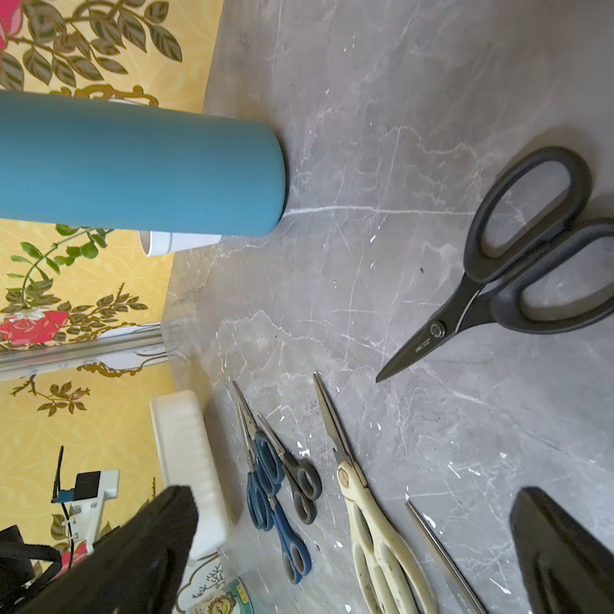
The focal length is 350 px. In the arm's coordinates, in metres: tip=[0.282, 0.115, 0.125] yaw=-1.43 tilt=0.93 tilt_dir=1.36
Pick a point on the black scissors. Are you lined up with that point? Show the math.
Black scissors: pixel (552, 239)
Going straight down, the gripper lands at: (538, 390)
Gap right in the image ≈ 0.001 m
Gap up in the image ≈ 0.067 m
Image right, in the arm's axes = (cos(yaw), sin(yaw)) = (cos(-1.43), sin(-1.43)) = (0.140, -0.990)
Image up, in the arm's axes = (-sin(yaw), cos(yaw)) = (0.990, 0.140)
Move = gap right × image right + gap up × image up = 0.001 × (0.140, -0.990) + 0.067 × (0.990, 0.140) = (0.066, 0.008) m
New position = tip + move = (0.282, 0.115) + (0.066, 0.008) = (0.348, 0.123) m
Length of the move = √(0.066² + 0.008²) = 0.066 m
Lined up (within 0.02 m)? 0.066 ≥ 0.02, so no
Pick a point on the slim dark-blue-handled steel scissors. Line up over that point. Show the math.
Slim dark-blue-handled steel scissors: pixel (265, 478)
Going straight down, the gripper lands at: (538, 390)
Gap right in the image ≈ -0.305 m
Gap up in the image ≈ -0.215 m
Image right, in the arm's axes = (cos(yaw), sin(yaw)) = (cos(-1.43), sin(-1.43)) = (0.140, -0.990)
Image up, in the arm's axes = (-sin(yaw), cos(yaw)) = (0.990, 0.140)
Move = gap right × image right + gap up × image up = -0.305 × (0.140, -0.990) + (-0.215) × (0.990, 0.140) = (-0.256, 0.272) m
New position = tip + move = (0.282, 0.115) + (-0.256, 0.272) = (0.026, 0.387) m
Length of the move = √((-0.256)² + 0.272²) = 0.374 m
Already lined up (within 0.02 m)? 0.374 ≥ 0.02, so no
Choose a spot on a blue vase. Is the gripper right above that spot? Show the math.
Blue vase: pixel (40, 156)
Going straight down, the gripper lands at: (538, 390)
Gap right in the image ≈ -0.227 m
Gap up in the image ≈ 0.112 m
Image right, in the arm's axes = (cos(yaw), sin(yaw)) = (cos(-1.43), sin(-1.43)) = (0.140, -0.990)
Image up, in the arm's axes = (-sin(yaw), cos(yaw)) = (0.990, 0.140)
Move = gap right × image right + gap up × image up = -0.227 × (0.140, -0.990) + 0.112 × (0.990, 0.140) = (0.079, 0.240) m
New position = tip + move = (0.282, 0.115) + (0.079, 0.240) = (0.361, 0.355) m
Length of the move = √(0.079² + 0.240²) = 0.253 m
Lined up (within 0.02 m)? 0.253 ≥ 0.02, so no
